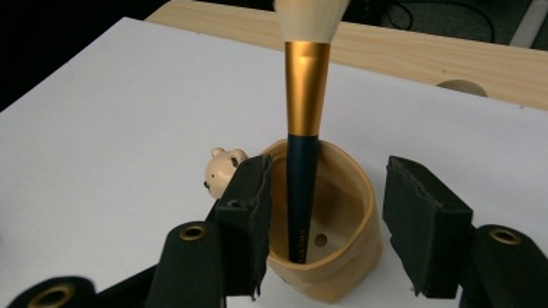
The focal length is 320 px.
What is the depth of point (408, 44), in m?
0.356
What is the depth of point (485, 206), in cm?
20.9
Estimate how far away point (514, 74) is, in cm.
29.4
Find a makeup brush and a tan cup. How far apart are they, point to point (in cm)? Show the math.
Makeup brush: pixel (305, 113), depth ≈ 15.4 cm
Tan cup: pixel (346, 221), depth ≈ 20.6 cm
Difference in the image plane ≈ 7.0 cm
Depth difference = 20.6 - 15.4 = 5.2 cm
Total distance = √(difference in the image plane² + depth difference²) = √(7.0² + 5.2²) = 8.7 cm
